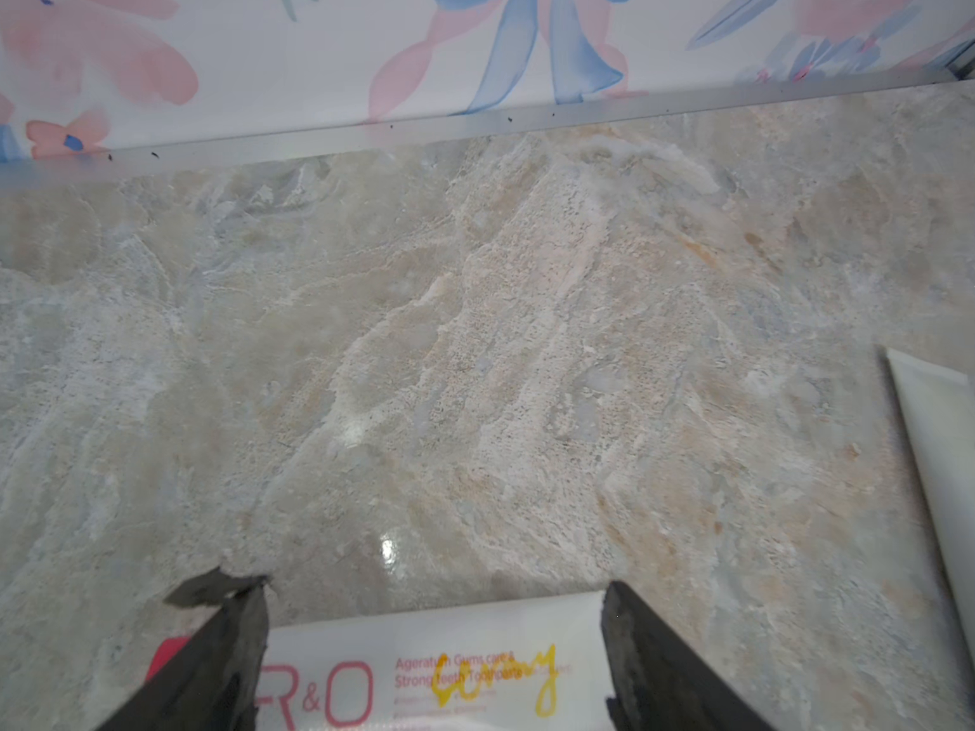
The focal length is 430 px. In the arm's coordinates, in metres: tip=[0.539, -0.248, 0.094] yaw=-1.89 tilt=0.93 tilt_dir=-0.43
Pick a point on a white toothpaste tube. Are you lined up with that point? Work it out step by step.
White toothpaste tube: at (429, 671)
Where the gripper would land if lowered straight down: (412, 583)
Gap right in the image ≈ 0.006 m
Gap up in the image ≈ -0.025 m
Image right, in the arm's axes = (cos(yaw), sin(yaw)) = (cos(-1.89), sin(-1.89)) = (-0.314, -0.949)
Image up, in the arm's axes = (-sin(yaw), cos(yaw)) = (0.949, -0.314)
Move = gap right × image right + gap up × image up = 0.006 × (-0.314, -0.949) + (-0.025) × (0.949, -0.314) = (-0.026, 0.002) m
Target = tip + move = (0.539, -0.248) + (-0.026, 0.002) = (0.513, -0.246) m
Length of the move = √((-0.026)² + 0.002²) = 0.026 m
Lined up (within 0.02 m)? 0.026 ≥ 0.02, so no
